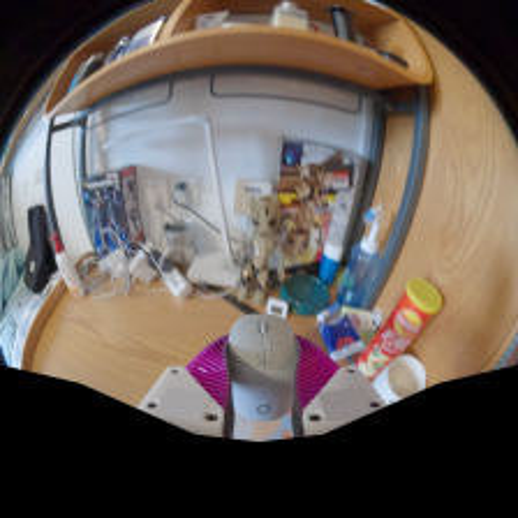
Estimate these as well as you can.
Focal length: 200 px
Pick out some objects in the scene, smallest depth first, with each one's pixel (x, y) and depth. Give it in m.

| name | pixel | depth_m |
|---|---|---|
| red chips canister | [419, 301] | 0.200 |
| white cup | [405, 375] | 0.253 |
| blue snack packet | [338, 334] | 0.378 |
| blue spray bottle | [364, 260] | 0.393 |
| beige figurine | [264, 209] | 0.415 |
| beige figurine | [324, 179] | 0.421 |
| white power strip | [169, 274] | 0.466 |
| teal round container | [304, 294] | 0.481 |
| blue bottle with white cap | [329, 264] | 0.485 |
| white desk lamp | [218, 269] | 0.539 |

